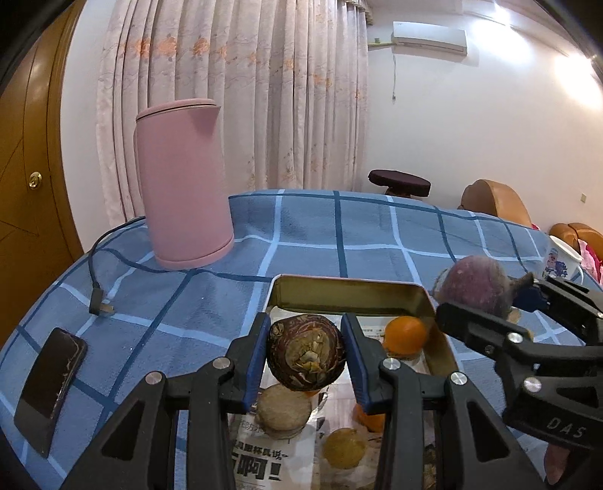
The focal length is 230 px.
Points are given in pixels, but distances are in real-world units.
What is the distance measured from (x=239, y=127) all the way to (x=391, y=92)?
6.364ft

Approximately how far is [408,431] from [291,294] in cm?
19.0

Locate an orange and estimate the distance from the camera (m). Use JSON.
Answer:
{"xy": [405, 336], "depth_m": 0.178}

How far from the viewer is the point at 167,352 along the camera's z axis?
17.6 centimetres

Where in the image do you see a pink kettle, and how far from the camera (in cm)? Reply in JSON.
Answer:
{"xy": [183, 185], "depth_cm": 25.0}

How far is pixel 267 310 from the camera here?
192mm

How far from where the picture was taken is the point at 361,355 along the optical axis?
0.083 m

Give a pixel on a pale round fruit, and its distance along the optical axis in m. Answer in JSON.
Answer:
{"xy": [283, 411], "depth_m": 0.112}

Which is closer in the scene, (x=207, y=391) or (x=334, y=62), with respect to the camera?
(x=207, y=391)

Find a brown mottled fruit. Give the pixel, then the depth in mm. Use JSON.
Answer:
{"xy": [306, 356], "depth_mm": 92}

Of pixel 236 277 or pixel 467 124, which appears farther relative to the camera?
pixel 467 124

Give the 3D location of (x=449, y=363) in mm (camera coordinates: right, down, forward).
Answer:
(109, 77, 136)

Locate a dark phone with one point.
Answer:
(51, 385)

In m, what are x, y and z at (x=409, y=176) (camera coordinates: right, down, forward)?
(1.058, -0.832, 2.043)

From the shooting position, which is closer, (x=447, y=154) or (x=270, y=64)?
(x=270, y=64)

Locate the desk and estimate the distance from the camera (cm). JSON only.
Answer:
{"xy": [309, 234], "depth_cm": 38.1}

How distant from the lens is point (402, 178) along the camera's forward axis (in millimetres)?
1957

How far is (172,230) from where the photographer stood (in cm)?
27.2

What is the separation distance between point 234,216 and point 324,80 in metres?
1.621

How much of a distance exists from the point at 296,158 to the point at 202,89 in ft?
2.641

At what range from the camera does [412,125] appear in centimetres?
199.9

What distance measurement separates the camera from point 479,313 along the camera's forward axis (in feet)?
0.277

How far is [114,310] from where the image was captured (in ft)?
0.690
